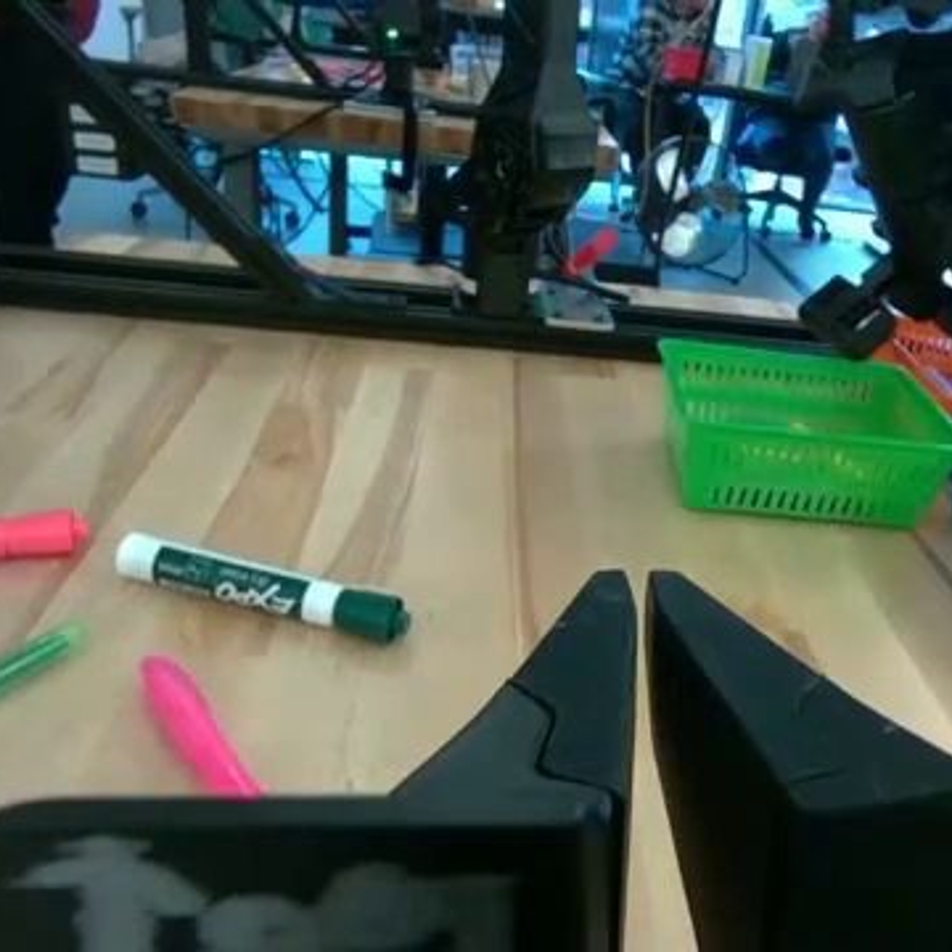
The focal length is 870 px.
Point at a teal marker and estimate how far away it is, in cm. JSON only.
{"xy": [244, 583], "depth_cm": 33.3}
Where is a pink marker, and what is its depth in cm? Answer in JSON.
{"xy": [181, 710], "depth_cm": 27.9}
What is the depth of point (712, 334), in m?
0.659
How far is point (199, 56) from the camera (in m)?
1.561
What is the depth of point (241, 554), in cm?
37.1
